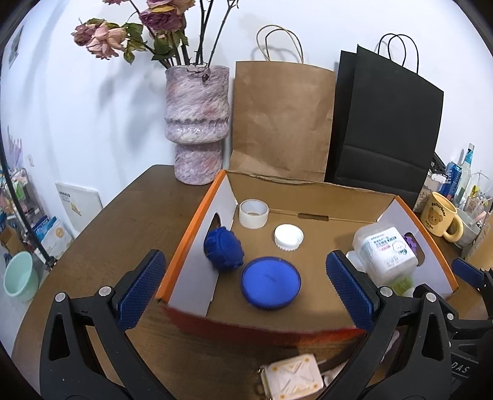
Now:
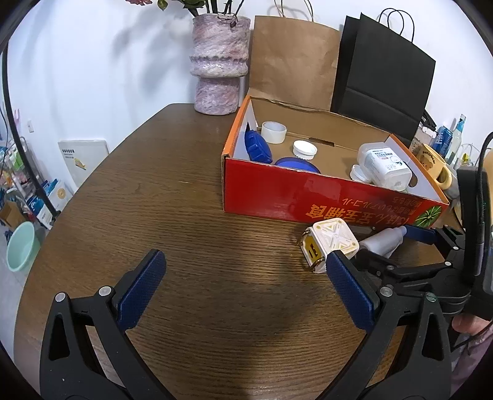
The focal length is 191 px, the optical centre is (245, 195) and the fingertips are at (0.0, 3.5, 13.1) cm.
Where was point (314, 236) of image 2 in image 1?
[267, 379]
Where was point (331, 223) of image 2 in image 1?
[294, 362]
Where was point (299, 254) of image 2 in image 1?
[257, 382]
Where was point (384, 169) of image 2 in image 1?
[383, 267]
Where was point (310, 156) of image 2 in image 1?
[294, 246]
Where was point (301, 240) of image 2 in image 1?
[259, 371]
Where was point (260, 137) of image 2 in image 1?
[228, 234]
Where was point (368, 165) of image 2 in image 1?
[364, 257]
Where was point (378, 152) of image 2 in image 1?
[379, 238]
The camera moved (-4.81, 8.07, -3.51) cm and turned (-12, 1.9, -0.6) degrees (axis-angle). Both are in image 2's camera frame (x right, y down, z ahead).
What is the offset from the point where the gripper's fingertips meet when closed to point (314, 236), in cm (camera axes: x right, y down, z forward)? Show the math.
Same point in image 1: (267, 379)
Lens distortion: too large to triangulate
Depth ≈ 15.2 cm
Right of the camera ≈ 6.0 cm
Down from the camera ≈ 3.5 cm
From the fingertips = (right, down, depth) - fingertips = (6.0, 3.5, 15.2) - (0.0, 3.5, 13.1) = (6.0, 0.0, 2.1) cm
Between the fingers? no
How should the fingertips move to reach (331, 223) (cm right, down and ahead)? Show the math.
Same point in image 1: (294, 362)
Lens distortion: too large to triangulate
Depth ≈ 16.2 cm
Right of the camera ≈ 8.0 cm
Down from the camera ≈ 2.6 cm
From the fingertips = (right, down, depth) - fingertips = (8.0, 2.6, 16.2) - (0.0, 3.5, 13.1) = (8.0, -0.9, 3.1) cm
Between the fingers? no
